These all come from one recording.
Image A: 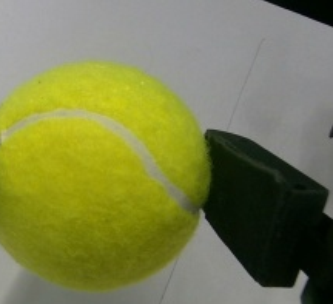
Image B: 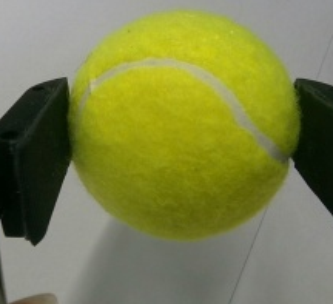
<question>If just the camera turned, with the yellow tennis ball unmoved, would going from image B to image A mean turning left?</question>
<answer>no</answer>
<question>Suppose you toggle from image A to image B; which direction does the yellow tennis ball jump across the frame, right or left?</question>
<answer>right</answer>
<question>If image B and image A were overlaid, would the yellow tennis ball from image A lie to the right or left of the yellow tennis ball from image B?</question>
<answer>left</answer>
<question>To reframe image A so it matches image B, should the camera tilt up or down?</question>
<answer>down</answer>
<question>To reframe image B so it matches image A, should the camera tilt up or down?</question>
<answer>up</answer>
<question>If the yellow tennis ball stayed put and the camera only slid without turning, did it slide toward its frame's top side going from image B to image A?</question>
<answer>yes</answer>
